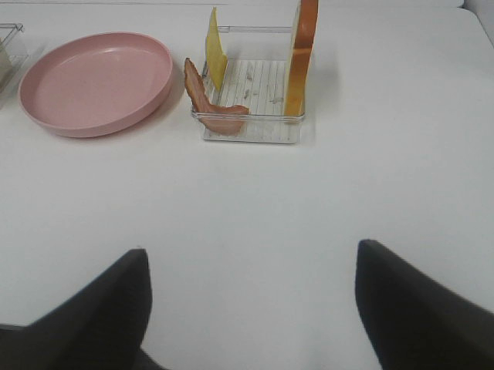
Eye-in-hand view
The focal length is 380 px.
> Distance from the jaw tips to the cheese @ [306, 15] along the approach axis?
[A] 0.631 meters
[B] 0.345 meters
B
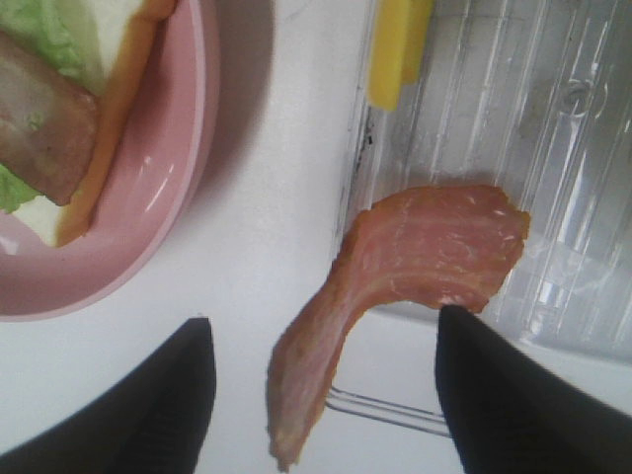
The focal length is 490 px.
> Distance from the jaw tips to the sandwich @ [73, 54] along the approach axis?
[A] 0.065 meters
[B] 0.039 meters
A
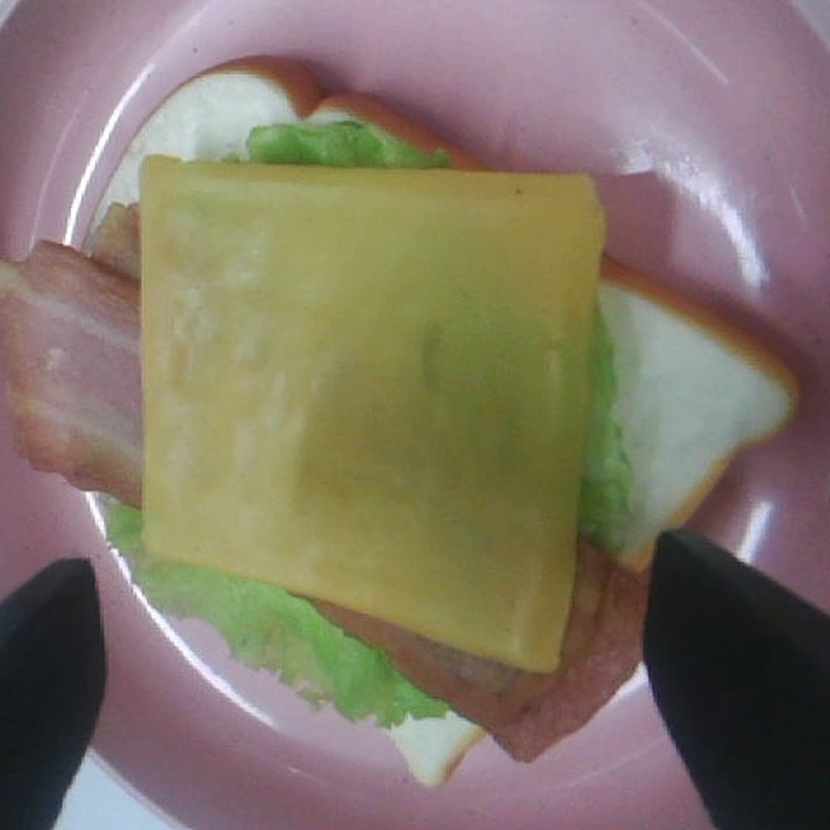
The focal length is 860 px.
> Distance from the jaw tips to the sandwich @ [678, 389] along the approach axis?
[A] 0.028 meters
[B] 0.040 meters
A
